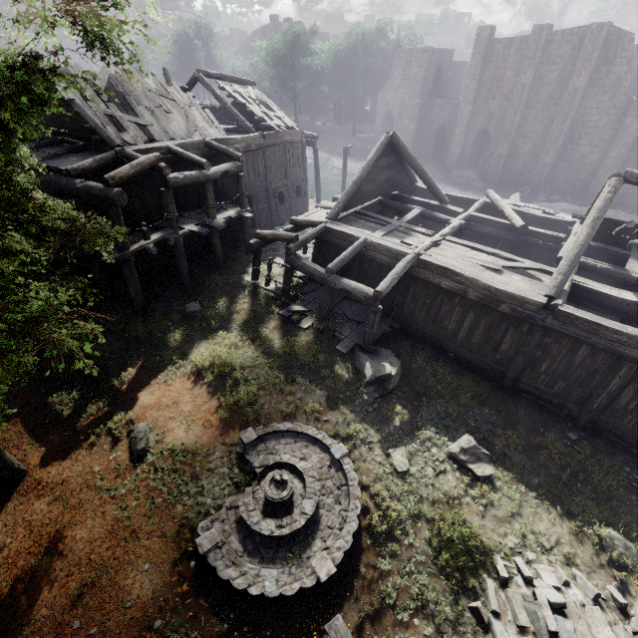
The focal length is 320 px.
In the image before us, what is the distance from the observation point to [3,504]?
318 inches

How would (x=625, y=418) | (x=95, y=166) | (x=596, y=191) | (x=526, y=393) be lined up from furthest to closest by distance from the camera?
1. (x=596, y=191)
2. (x=95, y=166)
3. (x=526, y=393)
4. (x=625, y=418)

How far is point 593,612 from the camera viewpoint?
6863mm

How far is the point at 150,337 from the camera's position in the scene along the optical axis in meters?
13.0

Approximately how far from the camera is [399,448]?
980 centimetres

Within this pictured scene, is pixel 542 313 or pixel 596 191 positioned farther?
pixel 596 191

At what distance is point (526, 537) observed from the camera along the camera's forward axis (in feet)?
26.8

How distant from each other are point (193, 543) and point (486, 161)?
4124 centimetres

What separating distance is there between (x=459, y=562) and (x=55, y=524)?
974 cm

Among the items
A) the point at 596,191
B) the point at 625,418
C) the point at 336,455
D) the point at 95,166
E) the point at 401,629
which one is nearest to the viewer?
the point at 401,629

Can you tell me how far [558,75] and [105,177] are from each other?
36.9m

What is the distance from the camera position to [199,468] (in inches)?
354

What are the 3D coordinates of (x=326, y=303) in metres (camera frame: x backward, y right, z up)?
(-13.23, 0.31, 0.64)

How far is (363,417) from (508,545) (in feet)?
16.0

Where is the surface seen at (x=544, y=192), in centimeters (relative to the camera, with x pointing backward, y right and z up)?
(-3158, 2235, 1248)

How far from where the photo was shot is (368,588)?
721cm

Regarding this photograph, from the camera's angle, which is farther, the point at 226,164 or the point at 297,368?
the point at 226,164

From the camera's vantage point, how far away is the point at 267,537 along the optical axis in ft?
24.9

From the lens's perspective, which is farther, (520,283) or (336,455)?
(520,283)

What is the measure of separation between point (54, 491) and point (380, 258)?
12.7 m

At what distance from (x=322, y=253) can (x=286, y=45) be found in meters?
44.2

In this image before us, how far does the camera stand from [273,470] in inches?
339

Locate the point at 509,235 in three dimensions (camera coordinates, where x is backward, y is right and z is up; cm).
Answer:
(-1557, 932, 406)
